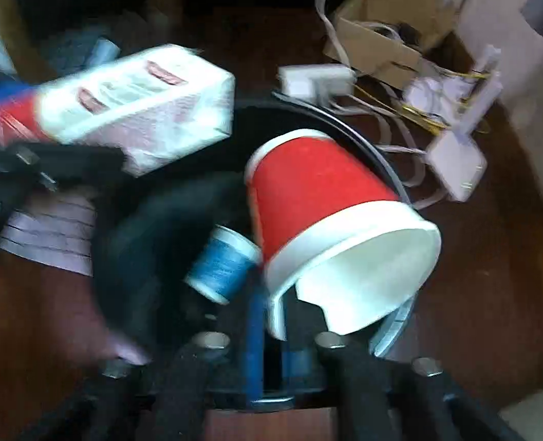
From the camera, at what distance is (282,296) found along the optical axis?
3.98 inches

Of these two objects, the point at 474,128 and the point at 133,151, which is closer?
the point at 133,151

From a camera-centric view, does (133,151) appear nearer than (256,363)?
No

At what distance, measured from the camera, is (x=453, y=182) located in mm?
503

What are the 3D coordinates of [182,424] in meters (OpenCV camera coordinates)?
(-0.018, 0.042, 0.053)

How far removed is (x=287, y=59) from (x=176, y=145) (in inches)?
23.86

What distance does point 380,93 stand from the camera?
1.999 ft

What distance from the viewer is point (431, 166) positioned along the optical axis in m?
0.51

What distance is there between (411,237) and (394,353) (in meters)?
0.36

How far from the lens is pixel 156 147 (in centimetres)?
12.5

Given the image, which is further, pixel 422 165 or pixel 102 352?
pixel 422 165

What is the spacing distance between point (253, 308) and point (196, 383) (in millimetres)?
34

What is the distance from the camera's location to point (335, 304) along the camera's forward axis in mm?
149

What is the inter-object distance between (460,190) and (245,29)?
2.037 ft

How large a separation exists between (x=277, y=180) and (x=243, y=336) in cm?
6.6

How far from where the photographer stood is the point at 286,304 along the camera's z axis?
0.10m

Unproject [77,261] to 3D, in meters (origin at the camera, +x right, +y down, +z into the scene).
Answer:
(-0.292, 0.067, 0.410)

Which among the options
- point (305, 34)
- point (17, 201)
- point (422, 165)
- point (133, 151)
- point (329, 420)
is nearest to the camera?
point (17, 201)

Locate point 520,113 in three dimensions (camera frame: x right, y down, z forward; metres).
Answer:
(0.553, -0.221, 0.506)

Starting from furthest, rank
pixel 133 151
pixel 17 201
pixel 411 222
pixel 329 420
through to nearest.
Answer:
1. pixel 329 420
2. pixel 133 151
3. pixel 411 222
4. pixel 17 201

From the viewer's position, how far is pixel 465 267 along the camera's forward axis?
467 mm

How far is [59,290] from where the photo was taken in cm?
40.4

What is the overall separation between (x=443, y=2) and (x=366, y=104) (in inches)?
16.69
